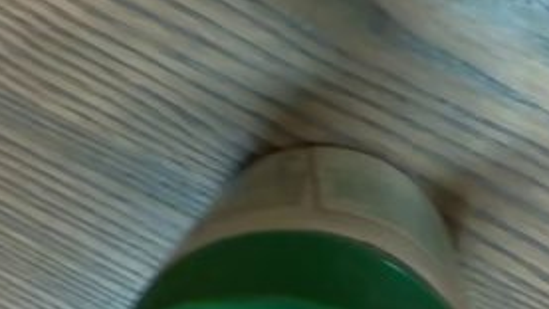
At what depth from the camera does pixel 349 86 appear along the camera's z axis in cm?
16.3

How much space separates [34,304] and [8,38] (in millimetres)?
79

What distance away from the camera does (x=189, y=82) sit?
0.170 m

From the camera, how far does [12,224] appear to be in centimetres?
19.0

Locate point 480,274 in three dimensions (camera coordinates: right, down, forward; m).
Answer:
(0.054, 0.031, 0.169)

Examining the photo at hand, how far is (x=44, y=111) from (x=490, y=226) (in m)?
0.124

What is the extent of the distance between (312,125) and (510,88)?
0.164 feet

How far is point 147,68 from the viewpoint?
171 mm

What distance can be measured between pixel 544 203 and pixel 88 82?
0.123m

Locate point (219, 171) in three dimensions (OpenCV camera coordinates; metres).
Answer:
(-0.015, 0.004, 0.174)

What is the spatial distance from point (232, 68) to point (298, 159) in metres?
0.030

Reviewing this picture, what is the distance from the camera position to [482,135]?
160 millimetres

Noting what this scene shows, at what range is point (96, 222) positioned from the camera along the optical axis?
0.185 m

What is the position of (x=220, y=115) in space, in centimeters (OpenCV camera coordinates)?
(-1.4, -1.0, 17.0)

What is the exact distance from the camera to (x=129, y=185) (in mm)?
180

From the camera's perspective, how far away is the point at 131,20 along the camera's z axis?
0.168 m

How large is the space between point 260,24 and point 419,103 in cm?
4.5

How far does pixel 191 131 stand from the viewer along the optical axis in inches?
6.81
